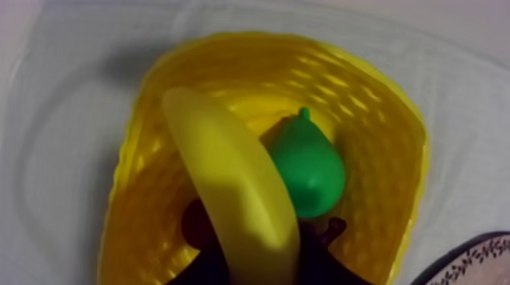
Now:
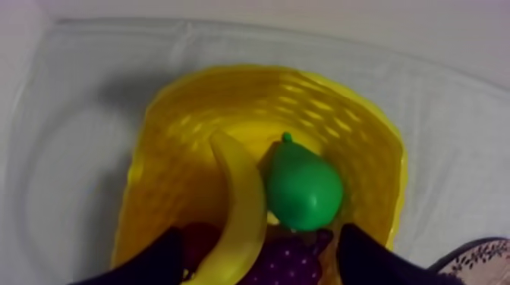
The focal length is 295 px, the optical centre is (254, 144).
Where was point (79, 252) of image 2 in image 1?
[75, 230]
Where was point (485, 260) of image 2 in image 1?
[495, 255]
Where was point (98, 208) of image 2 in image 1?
[95, 185]
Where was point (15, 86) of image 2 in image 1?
[14, 60]
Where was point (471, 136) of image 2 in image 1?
[488, 122]
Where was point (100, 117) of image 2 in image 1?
[99, 90]
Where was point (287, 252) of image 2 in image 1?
moved
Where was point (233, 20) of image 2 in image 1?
out of view
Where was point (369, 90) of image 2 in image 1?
[384, 67]
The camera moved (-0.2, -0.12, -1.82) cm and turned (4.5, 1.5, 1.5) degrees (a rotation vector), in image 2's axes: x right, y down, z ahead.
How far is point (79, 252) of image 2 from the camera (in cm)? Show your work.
Same point in image 1: (75, 230)
Lens distortion: too large to triangulate
Estimated depth ≈ 28.2 cm
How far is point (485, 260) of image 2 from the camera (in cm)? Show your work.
Same point in image 1: (495, 255)
Lens distortion: too large to triangulate
Estimated depth ≈ 24.4 cm
